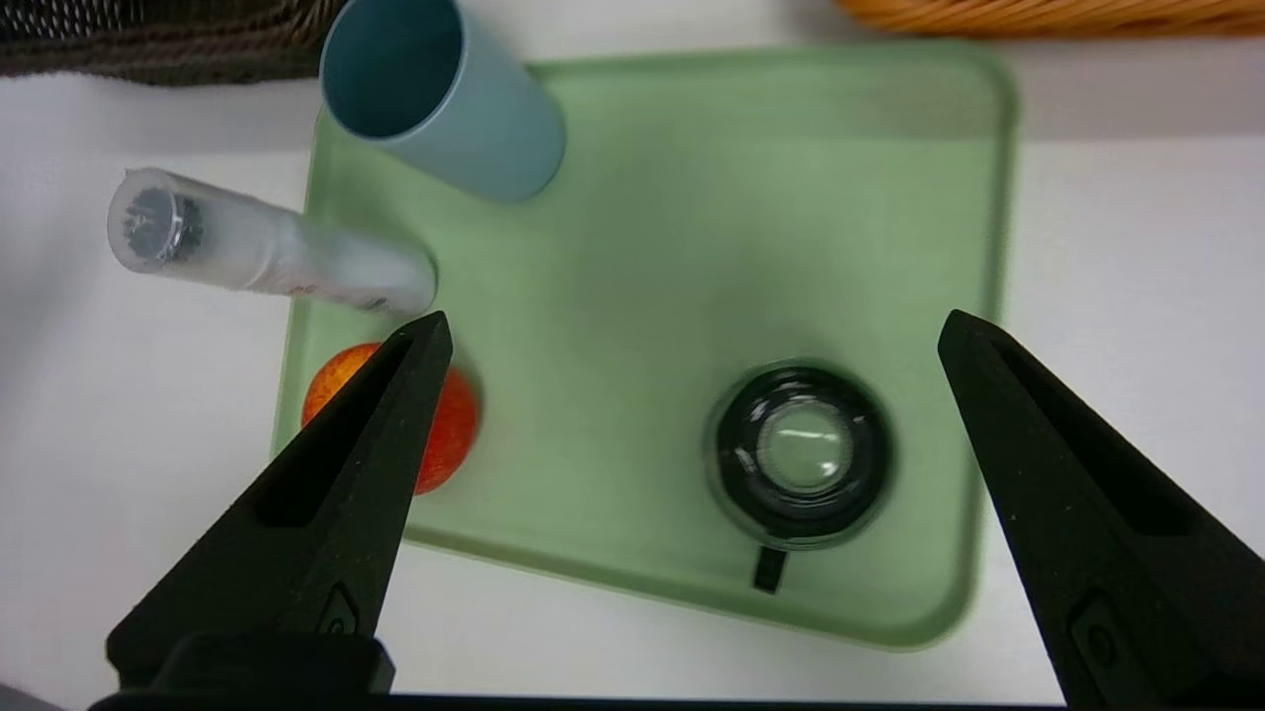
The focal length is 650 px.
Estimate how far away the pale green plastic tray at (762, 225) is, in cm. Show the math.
True span ~ 27.5 cm
Edges: (623, 588), (670, 57)
Apparent span = sqrt((670 - 623)**2 + (588 - 57)**2) = 533 px
Distance from the camera = focal length * true span / apparent span = 650 * 27.5 / 533 = 33.5 cm
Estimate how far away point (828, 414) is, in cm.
28.7
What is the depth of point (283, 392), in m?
0.39
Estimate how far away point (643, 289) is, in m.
0.33
